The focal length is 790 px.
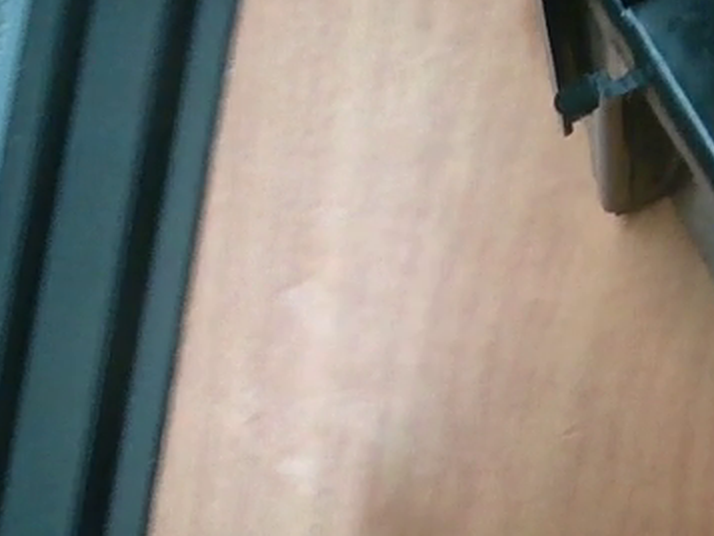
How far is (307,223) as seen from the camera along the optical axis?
0.548 ft

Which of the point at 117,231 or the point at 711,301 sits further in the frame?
the point at 117,231

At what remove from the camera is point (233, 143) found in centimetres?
17.6

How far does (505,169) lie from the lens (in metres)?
0.16

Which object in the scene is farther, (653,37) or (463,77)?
(463,77)

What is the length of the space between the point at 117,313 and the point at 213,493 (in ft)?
0.15

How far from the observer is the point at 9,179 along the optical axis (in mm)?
192

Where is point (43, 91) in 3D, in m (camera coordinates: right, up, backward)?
(-0.076, 0.043, -0.194)

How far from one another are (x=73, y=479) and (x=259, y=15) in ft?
0.37

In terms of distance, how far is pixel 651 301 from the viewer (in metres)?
0.14

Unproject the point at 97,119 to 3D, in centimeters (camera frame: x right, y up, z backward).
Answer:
(-6.1, 3.5, -18.8)

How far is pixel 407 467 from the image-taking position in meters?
0.15

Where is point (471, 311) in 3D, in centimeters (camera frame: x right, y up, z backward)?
(2.2, -0.9, -15.3)

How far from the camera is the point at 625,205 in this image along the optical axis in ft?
0.46

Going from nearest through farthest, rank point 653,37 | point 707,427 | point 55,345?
point 653,37, point 707,427, point 55,345

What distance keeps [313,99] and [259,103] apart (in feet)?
0.04

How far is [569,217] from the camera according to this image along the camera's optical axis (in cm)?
15.1

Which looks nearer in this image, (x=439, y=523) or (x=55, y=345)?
(x=439, y=523)

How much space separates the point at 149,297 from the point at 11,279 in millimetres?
38

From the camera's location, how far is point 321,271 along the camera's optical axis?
164mm

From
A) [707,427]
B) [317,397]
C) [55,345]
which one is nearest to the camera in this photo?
[707,427]

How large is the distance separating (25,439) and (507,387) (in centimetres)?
11.2

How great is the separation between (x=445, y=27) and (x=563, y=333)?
6.7 centimetres
